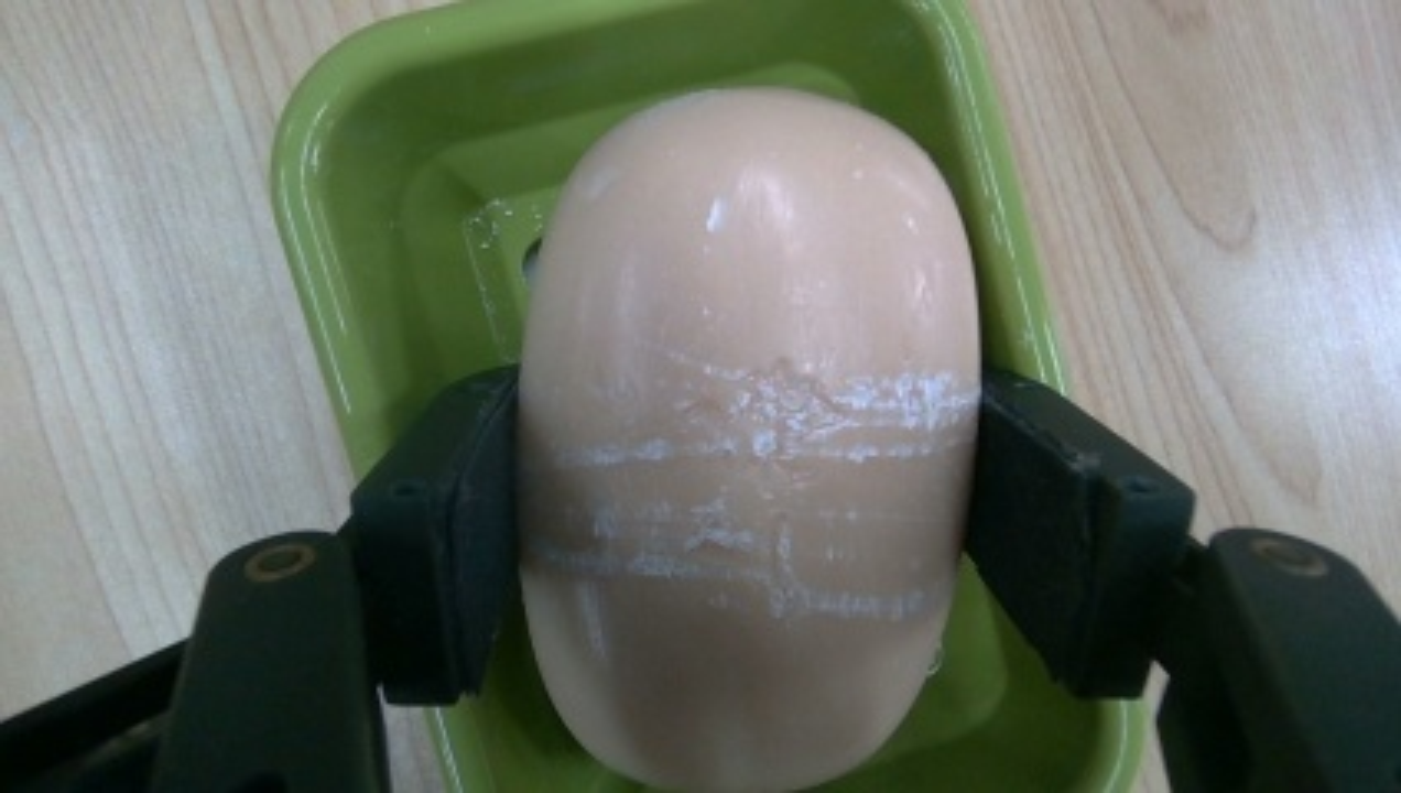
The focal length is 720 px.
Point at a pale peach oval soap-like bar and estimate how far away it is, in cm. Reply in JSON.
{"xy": [751, 358], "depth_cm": 7.6}
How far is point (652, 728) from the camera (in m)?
0.084
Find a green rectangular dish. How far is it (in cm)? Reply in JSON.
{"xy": [444, 117], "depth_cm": 9.9}
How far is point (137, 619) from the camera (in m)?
0.119
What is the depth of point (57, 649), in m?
0.118
